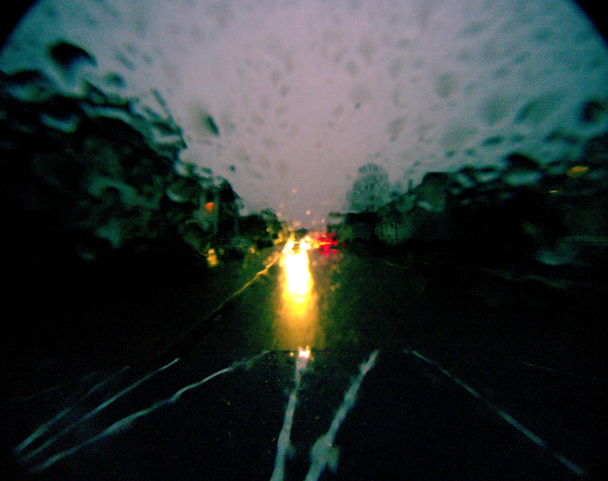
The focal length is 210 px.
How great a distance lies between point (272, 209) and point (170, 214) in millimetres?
18629

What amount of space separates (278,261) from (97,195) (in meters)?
10.4

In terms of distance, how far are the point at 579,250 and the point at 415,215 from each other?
1838 centimetres

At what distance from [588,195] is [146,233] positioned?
2405 cm

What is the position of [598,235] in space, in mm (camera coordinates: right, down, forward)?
(14922, -395, 10848)

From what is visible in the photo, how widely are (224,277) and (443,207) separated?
22.7 meters

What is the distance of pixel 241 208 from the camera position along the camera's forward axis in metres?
32.5

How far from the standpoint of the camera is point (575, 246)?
32.1 feet

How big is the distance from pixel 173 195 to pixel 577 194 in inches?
963

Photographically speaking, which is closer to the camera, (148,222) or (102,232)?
(102,232)

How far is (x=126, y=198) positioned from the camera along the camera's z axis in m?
10.8

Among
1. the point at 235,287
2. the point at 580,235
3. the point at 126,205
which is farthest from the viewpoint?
the point at 580,235

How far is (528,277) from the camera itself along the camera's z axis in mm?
7635

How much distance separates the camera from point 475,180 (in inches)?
901

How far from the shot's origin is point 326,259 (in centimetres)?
1711

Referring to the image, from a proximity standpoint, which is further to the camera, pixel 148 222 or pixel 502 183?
pixel 502 183

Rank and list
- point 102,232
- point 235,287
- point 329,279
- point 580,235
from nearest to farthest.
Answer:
point 235,287, point 329,279, point 102,232, point 580,235

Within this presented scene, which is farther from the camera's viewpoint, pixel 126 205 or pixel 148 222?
pixel 148 222

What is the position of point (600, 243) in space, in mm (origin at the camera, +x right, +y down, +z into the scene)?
(12973, 37, 9385)

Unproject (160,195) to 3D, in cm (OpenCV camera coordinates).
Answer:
(-906, -299, 1338)

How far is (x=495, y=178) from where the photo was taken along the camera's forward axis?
74.8ft

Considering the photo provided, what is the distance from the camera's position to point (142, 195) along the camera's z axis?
11.8 meters

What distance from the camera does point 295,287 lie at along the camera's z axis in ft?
24.8
